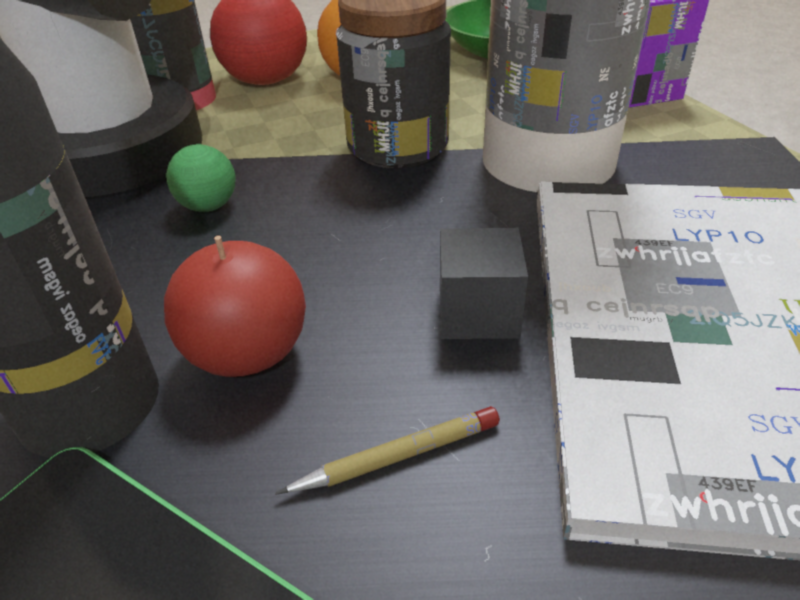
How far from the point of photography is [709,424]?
0.25 m

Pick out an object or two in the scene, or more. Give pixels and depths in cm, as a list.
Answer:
- ball [201, 178]: 37.3 cm
- pen [396, 450]: 25.1 cm

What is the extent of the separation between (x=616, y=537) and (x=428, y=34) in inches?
11.49

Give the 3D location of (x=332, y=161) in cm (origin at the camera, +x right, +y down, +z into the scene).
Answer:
(-4.6, -9.5, 44.3)

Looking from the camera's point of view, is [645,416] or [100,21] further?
[100,21]

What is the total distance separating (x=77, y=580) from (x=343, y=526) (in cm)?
9.0

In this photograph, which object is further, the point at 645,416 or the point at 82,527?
the point at 645,416

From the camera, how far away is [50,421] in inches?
9.76

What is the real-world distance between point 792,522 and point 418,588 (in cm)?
12.7

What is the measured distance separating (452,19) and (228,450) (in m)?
0.47

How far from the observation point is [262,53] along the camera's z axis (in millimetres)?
505

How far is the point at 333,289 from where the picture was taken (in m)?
0.34

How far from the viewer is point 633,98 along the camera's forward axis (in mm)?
487

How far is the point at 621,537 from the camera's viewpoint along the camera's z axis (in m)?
0.23

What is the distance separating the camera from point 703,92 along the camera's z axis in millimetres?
2688

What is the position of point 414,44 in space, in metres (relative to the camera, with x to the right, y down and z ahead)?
(0.008, -0.149, 0.378)

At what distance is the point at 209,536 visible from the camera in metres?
0.23

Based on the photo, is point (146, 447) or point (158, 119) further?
point (158, 119)
